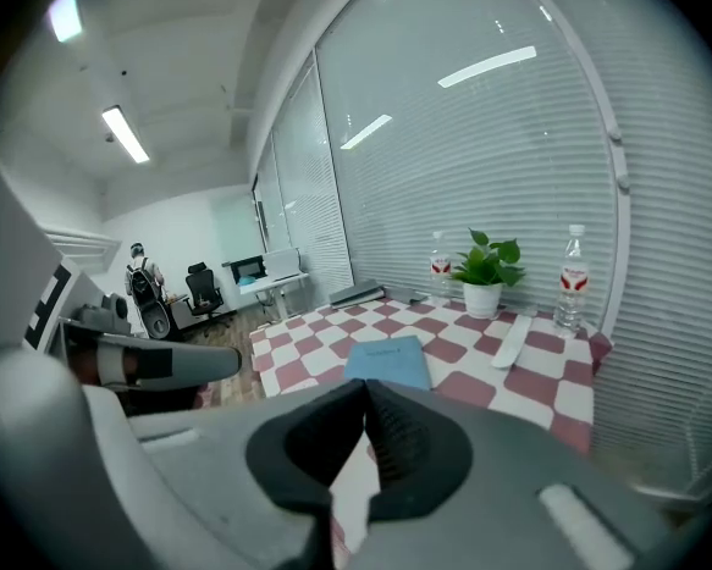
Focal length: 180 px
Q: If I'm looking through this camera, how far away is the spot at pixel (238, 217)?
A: Looking through the camera, the spot at pixel (238, 217) is about 3.167 m away.
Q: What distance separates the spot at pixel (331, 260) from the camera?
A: The camera is separated from the spot at pixel (331, 260) by 1.268 m.
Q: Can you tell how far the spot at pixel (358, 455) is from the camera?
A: The spot at pixel (358, 455) appears at a camera distance of 0.177 m.
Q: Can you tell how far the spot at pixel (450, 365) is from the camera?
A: The distance from the camera to the spot at pixel (450, 365) is 0.298 m.
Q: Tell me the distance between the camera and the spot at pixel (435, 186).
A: Looking through the camera, the spot at pixel (435, 186) is about 0.541 m away.
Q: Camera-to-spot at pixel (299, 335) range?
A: Measured from the camera, the spot at pixel (299, 335) is 0.537 m away.
